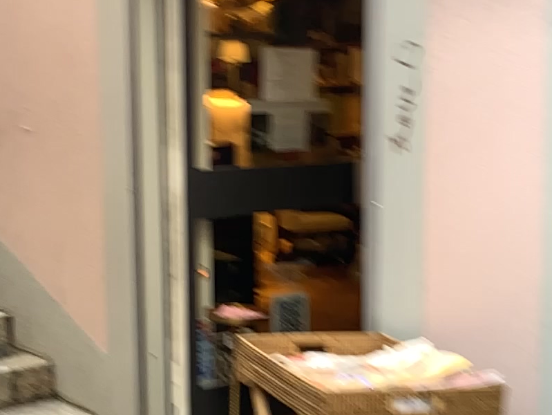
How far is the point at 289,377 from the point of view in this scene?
2.67 meters

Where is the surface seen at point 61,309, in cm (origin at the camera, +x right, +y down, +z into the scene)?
(-91, 43, 462)

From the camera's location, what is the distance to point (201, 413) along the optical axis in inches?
169

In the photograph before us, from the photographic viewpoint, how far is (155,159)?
4.18 metres

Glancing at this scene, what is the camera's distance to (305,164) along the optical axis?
493cm

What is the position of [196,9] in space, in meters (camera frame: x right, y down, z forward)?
(-0.30, -0.74, 4.17)

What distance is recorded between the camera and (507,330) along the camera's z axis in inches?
119

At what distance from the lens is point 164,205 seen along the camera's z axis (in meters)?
4.18

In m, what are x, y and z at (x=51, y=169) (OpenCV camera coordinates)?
(-0.94, -0.16, 4.60)

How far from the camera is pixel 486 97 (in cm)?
305

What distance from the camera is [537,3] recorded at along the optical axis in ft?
9.57

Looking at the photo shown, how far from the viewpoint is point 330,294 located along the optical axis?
15.5ft
